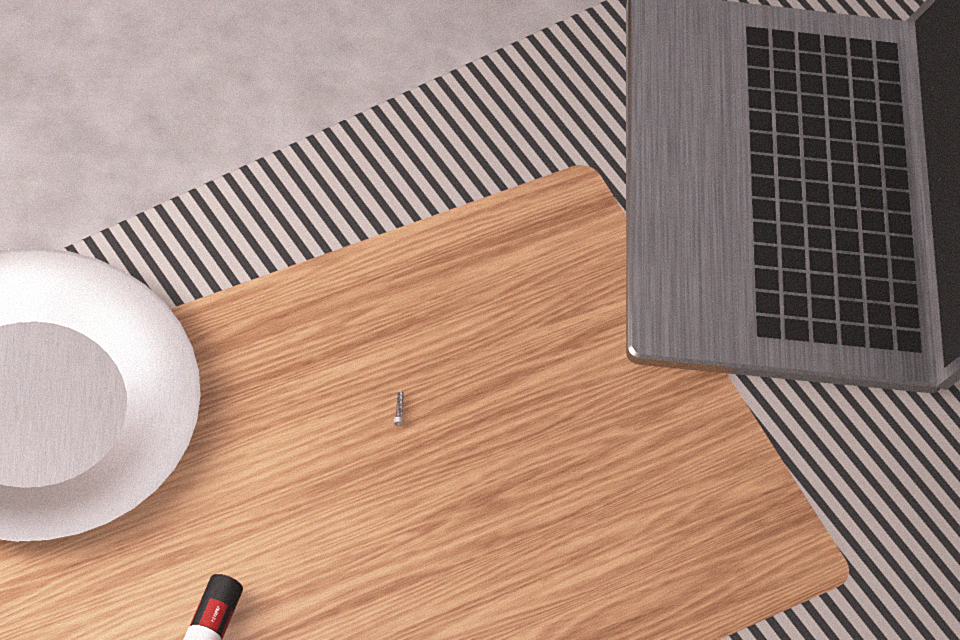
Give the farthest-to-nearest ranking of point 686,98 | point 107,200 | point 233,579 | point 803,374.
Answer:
point 107,200 > point 686,98 > point 803,374 > point 233,579

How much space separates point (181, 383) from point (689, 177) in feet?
1.26

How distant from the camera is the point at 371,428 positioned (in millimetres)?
1501

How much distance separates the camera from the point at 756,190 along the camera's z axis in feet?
5.33

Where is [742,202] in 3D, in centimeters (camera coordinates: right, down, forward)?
(17.9, -8.0, 162.0)

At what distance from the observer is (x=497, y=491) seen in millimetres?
1489

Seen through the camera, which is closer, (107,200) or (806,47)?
(806,47)

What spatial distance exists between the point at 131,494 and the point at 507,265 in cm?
30.7

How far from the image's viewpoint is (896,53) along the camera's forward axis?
1.71 m

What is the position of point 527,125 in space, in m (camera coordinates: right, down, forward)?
(0.033, -0.135, 1.647)

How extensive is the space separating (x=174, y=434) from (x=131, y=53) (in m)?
1.20

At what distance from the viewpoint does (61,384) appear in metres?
1.48

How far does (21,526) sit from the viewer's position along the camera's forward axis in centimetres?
141.4

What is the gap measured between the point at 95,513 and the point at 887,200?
58.7 cm

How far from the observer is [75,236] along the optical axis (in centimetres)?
245.6

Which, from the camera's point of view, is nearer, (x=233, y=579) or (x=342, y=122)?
(x=233, y=579)

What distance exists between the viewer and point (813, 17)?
171.8 cm
